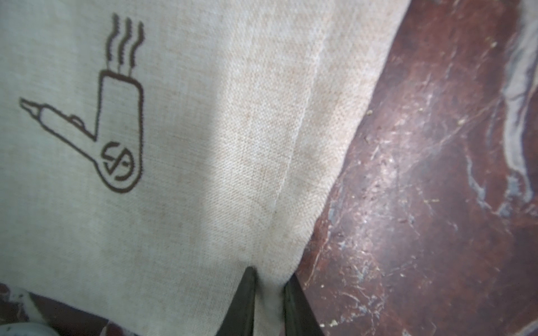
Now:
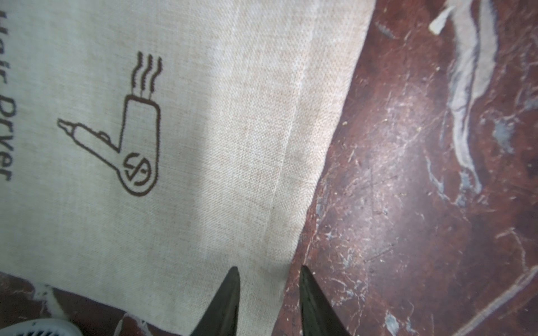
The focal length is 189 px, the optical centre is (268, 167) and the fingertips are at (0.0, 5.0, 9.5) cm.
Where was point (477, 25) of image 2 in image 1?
out of view
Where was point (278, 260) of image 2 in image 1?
[275, 273]
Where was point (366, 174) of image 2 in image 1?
[391, 174]
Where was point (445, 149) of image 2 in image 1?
[491, 148]
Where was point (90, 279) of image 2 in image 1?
[68, 284]
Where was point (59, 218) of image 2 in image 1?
[30, 215]
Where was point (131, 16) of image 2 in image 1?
out of view
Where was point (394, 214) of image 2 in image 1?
[421, 223]
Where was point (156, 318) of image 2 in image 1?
[143, 329]
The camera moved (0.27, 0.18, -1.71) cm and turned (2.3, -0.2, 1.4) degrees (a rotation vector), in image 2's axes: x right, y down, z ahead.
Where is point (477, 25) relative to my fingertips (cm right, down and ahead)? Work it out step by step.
Match in image 1: out of view, so can't triangulate
Estimated depth: about 8.1 cm
Right of the camera: about 9.0 cm
Down from the camera: about -5.7 cm
From the fingertips = (right, down, depth) - fingertips = (9.0, -5.7, 8.1) - (0.0, 5.0, 9.5) = (9.0, -10.7, -1.4) cm
Between the fingers? no
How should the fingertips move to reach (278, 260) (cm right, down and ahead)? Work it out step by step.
Match in image 1: (275, 273)
Lens distortion: small
Corrected for the turn = (275, 273) rotated by (-2.3, 0.2, -1.4) degrees = (279, 283)
Disparity in y = 283 - 260 = 23 px
Pixels from centre = 283 - 167 = 116 px
Depth = (focal length * move down - pixels from centre * move ahead) / disparity = (189 * 0.18 - 116 * (-1.71)) / 23 = (34.02 - (-198.36)) / 23 = 232.38 / 23 = 10.1 cm
Right of the camera: about 0.5 cm
Down from the camera: about 4.6 cm
From the fingertips = (right, down, depth) - fingertips = (0.5, 4.6, 10.1) - (0.0, 5.0, 9.5) = (0.5, -0.4, 0.6) cm
Between the fingers? maybe
